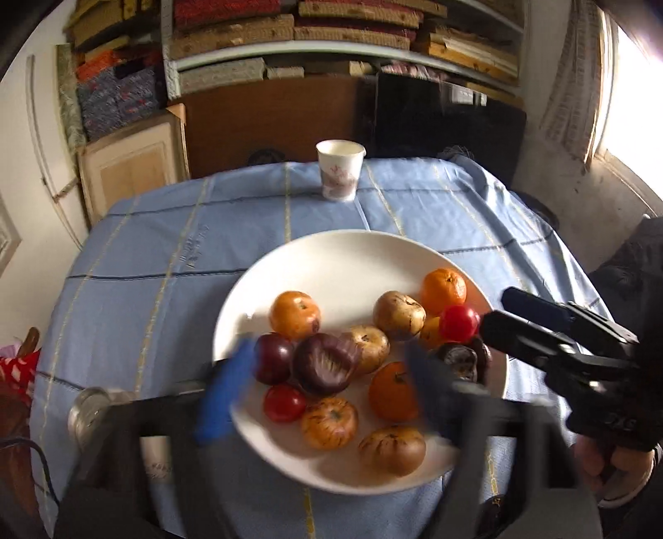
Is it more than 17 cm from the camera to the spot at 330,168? yes
